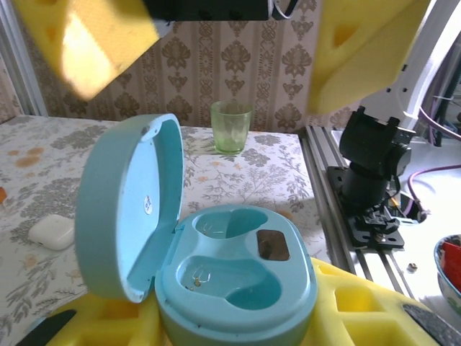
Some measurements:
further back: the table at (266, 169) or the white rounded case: table
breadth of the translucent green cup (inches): 3
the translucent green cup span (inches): 4
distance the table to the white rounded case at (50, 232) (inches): 14
